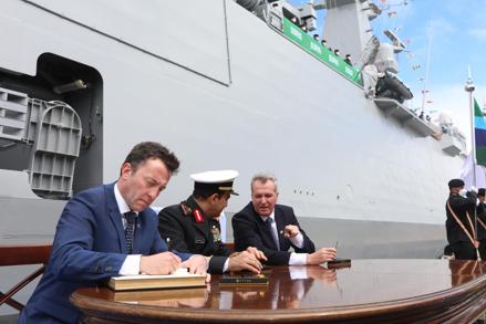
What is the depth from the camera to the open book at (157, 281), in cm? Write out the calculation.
Edges: (107, 282), (207, 277)
True span across the line of sight ≈ 33.2 cm
Span in pixels = √((207 - 107)² + (282 - 277)²) = 100 px
Focal length ≈ 450 px
Distance = focal length × true span / span in pixels = 450 × 33.2 / 100 = 149.4 cm
